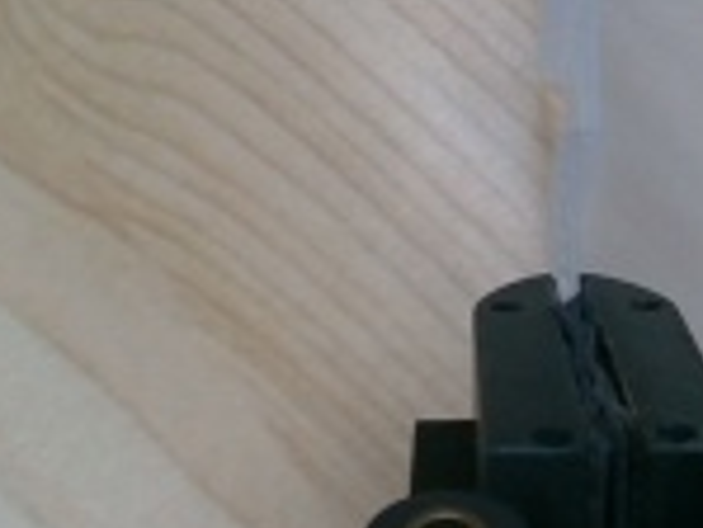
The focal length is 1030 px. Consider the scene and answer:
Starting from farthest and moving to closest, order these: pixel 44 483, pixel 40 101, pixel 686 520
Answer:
pixel 40 101, pixel 44 483, pixel 686 520

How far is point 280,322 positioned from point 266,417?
0.49 inches

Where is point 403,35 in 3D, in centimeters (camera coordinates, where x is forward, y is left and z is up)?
(14.9, -0.8, 3.3)

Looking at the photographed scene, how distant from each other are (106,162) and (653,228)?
0.244 ft

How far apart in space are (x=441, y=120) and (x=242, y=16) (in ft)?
0.114

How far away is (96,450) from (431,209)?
0.051 m

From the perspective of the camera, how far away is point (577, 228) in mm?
131

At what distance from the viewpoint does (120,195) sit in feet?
0.467

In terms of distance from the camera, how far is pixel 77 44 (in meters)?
0.155

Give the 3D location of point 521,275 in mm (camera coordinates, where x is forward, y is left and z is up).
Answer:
(129, -22, -2)

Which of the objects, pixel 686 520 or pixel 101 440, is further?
pixel 101 440

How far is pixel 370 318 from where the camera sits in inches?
5.10

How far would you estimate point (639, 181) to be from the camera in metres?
0.133

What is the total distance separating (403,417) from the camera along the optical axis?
4.84 inches

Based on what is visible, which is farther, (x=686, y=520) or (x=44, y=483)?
(x=44, y=483)

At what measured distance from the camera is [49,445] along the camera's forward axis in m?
0.127

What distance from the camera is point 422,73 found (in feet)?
0.478

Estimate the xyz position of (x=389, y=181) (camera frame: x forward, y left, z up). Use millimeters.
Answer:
(138, -5, 11)

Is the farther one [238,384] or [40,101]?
[40,101]

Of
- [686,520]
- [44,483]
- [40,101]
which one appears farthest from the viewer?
[40,101]

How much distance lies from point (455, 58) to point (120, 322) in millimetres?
58

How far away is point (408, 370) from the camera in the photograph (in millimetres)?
126

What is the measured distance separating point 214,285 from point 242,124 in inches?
0.97
